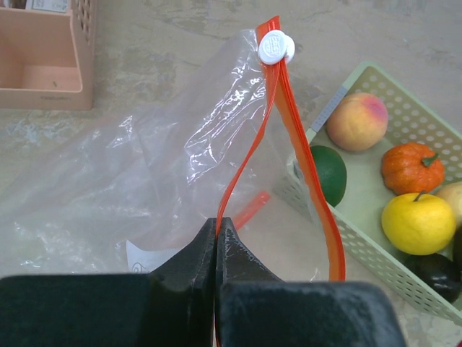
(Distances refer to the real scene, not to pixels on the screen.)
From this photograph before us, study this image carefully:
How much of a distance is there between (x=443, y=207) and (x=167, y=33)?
1.428 feet

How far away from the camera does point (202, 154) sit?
1.212ft

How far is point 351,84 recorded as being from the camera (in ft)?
1.15

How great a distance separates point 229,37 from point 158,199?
0.898ft

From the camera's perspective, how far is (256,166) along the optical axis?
0.37 meters

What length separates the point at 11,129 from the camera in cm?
32.9

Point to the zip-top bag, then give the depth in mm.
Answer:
(145,181), 341 mm

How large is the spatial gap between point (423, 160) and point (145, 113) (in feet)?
1.24

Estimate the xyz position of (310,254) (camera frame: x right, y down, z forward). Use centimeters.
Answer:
(9.9, 10.3, 36.6)

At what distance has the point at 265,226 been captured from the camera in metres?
0.36

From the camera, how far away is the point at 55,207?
1.028 feet

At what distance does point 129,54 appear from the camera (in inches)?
15.30

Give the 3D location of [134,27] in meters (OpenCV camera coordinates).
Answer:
(-0.146, -0.215, 0.402)

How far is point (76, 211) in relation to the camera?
315mm

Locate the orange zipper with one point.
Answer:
(323, 217)

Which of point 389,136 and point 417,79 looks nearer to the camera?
point 389,136

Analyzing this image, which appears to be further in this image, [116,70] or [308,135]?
[116,70]

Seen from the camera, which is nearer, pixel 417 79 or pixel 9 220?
pixel 9 220
